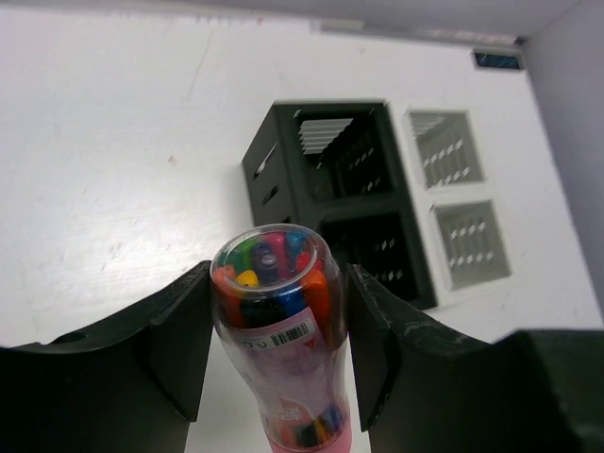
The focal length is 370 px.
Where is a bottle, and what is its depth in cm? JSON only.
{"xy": [277, 309], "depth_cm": 11.6}
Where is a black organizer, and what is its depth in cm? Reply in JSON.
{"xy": [324, 167], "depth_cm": 42.2}
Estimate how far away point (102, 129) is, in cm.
37.2
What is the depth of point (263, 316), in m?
0.117
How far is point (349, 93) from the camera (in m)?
0.486
